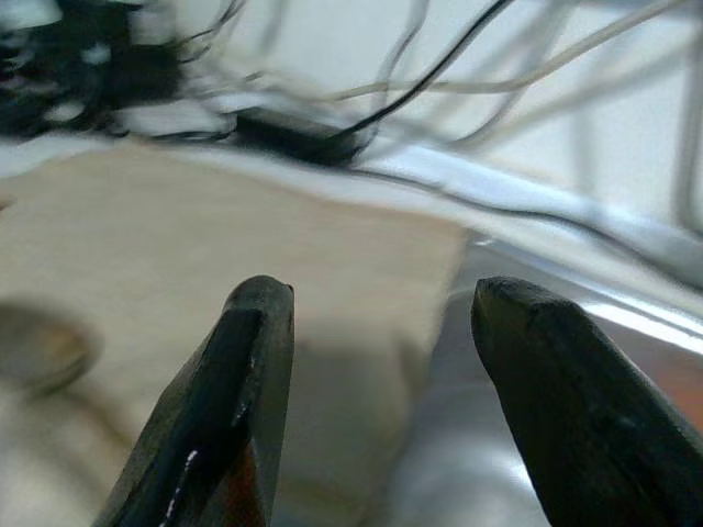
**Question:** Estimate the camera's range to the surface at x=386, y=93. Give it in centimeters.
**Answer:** 41.8cm

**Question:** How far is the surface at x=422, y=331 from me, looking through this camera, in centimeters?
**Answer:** 22.3cm

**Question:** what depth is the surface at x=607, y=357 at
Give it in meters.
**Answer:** 0.063m

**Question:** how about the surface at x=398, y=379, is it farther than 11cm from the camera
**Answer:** yes

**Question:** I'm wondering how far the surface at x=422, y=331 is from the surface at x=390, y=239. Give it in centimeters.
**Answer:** 10.1cm

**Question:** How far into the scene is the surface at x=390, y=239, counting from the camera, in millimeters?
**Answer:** 311mm

